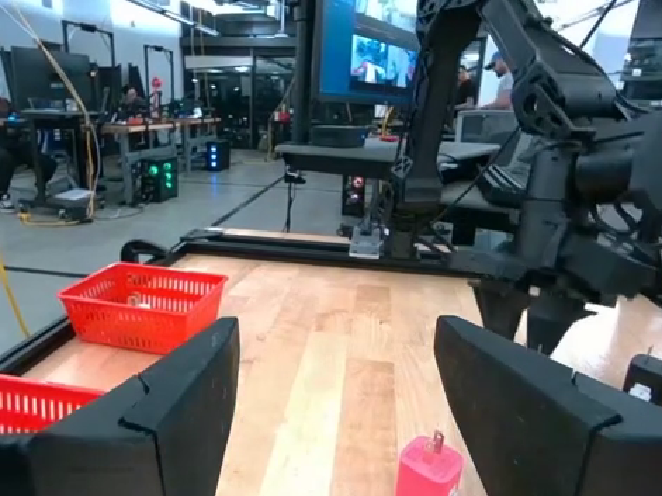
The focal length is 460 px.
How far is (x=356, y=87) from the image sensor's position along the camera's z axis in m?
1.234

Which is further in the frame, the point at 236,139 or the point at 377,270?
the point at 236,139

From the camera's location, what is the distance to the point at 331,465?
33.8 centimetres

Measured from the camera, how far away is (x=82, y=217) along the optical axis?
3.905 meters

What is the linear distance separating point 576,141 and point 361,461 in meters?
0.314

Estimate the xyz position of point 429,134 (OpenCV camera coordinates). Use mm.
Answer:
(139, -162, 665)

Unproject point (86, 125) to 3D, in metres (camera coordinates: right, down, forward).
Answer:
(-2.151, -1.077, 3.834)

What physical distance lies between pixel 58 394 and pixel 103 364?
0.471ft

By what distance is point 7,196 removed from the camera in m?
4.095

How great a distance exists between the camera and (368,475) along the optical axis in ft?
1.089

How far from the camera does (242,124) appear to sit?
522.2 centimetres

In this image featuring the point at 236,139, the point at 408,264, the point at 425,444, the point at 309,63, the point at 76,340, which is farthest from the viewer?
the point at 236,139

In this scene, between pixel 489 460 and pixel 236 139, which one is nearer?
pixel 489 460

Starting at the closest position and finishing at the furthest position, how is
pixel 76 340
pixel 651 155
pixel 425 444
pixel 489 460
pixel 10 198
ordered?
pixel 489 460 < pixel 425 444 < pixel 651 155 < pixel 76 340 < pixel 10 198

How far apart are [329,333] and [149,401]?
47.9 centimetres

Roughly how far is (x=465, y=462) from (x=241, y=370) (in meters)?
0.221

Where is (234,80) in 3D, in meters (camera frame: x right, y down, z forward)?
(-1.100, -1.888, 5.078)

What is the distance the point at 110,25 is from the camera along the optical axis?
4604mm

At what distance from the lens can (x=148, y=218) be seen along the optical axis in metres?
3.980

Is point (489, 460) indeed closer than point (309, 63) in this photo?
Yes

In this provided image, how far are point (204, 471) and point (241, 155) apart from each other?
566.0 centimetres

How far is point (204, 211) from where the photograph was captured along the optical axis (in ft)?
13.622

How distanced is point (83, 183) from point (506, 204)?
4326 mm
